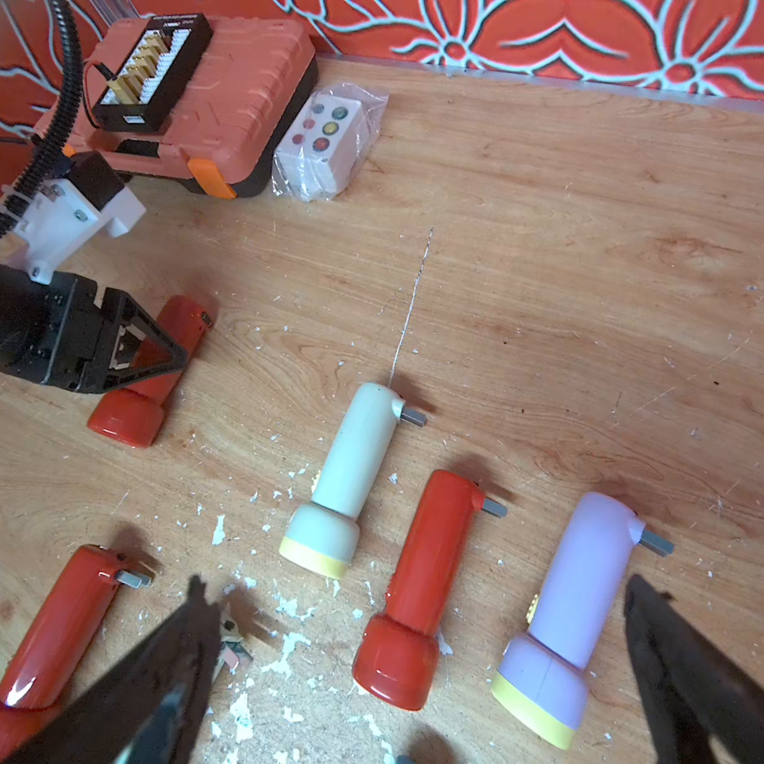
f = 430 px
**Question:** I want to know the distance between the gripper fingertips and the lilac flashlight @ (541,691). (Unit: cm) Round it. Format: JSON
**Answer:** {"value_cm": 17}

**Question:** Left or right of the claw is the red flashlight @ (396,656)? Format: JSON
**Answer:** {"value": "left"}

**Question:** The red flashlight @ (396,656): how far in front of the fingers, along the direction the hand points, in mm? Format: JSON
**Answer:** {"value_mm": 84}

